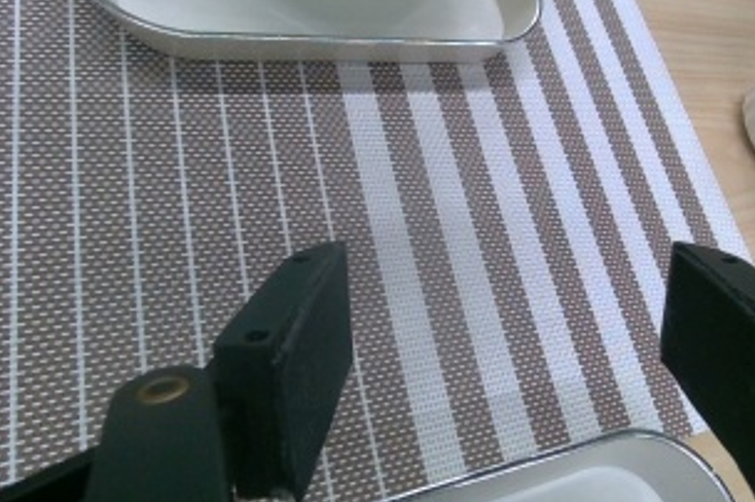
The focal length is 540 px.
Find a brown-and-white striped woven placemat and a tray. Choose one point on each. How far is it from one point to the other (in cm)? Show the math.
Brown-and-white striped woven placemat: at (137, 170), depth ≈ 14.8 cm
Tray: at (212, 3), depth ≈ 17.4 cm
Gap in the image plane ≈ 5.8 cm
Depth gap = 17.4 - 14.8 = 2.6 cm
Total distance = √(gap in the image plane² + depth gap²) = √(5.8² + 2.6²) = 6.4 cm
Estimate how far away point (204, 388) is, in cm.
6.6
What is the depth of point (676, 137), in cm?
22.8
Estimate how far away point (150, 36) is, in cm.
14.9
